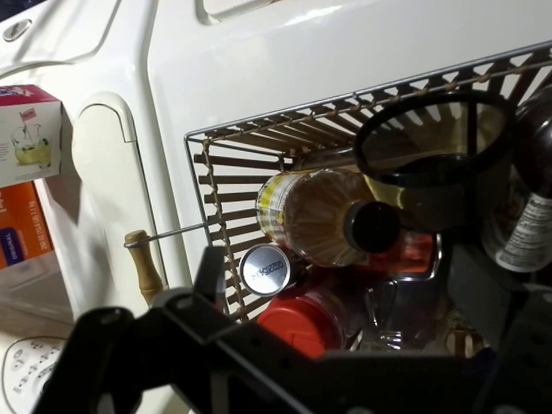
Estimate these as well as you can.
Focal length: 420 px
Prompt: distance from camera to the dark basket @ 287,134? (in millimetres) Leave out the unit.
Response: 377

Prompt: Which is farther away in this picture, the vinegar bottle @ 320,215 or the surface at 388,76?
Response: surface at 388,76

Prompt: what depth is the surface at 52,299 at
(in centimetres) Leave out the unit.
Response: 78.7

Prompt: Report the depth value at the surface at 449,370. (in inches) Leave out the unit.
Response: 3.7

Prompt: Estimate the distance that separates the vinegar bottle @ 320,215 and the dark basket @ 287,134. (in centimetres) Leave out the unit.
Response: 12.6

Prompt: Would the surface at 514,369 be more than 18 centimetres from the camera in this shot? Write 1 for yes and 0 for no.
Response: 0

